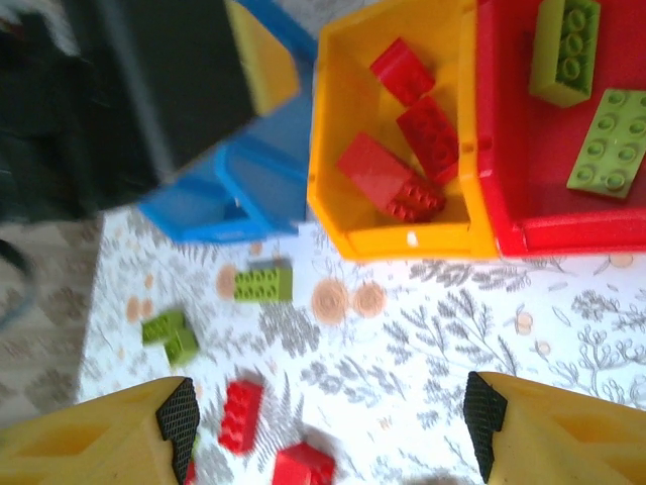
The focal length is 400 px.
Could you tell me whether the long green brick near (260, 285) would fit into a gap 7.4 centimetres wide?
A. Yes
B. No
A. Yes
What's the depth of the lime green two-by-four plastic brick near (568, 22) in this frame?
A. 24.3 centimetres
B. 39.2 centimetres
A. 24.3 centimetres
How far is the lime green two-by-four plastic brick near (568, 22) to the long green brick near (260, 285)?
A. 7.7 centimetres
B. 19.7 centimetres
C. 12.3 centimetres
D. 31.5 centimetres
D. 31.5 centimetres
